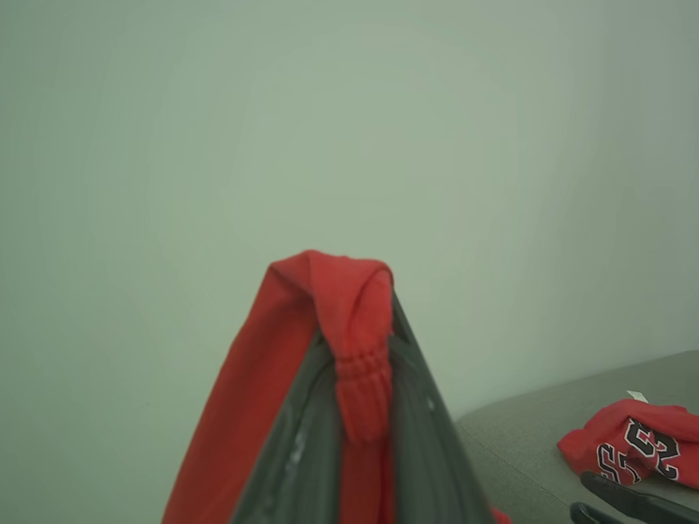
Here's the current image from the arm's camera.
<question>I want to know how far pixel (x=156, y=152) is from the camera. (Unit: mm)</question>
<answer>That's 483 millimetres.</answer>
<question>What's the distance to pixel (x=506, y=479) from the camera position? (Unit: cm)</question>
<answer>Roughly 52.6 centimetres.</answer>
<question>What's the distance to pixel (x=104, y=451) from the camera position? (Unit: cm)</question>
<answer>It's roughly 49.6 centimetres from the lens.</answer>
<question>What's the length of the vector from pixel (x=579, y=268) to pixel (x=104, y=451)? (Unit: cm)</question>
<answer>Around 100.2 centimetres, point to point.</answer>
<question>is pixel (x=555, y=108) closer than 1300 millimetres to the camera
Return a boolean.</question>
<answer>true</answer>
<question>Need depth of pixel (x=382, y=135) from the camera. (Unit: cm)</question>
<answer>It's 60.1 centimetres away.</answer>
